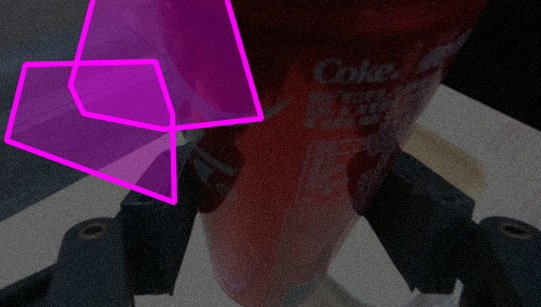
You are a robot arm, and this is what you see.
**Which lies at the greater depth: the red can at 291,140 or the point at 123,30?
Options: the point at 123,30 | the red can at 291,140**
the point at 123,30

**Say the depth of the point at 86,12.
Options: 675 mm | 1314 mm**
1314 mm

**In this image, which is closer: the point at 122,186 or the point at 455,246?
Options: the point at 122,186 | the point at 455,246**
the point at 455,246

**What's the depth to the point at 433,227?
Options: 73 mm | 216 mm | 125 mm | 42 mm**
73 mm

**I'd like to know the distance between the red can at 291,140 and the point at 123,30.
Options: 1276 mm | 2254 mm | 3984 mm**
2254 mm

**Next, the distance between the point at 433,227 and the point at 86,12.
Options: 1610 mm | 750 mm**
1610 mm

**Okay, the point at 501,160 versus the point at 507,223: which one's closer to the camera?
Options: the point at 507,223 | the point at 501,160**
the point at 507,223

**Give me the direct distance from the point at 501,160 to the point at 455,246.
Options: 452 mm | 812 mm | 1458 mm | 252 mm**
452 mm

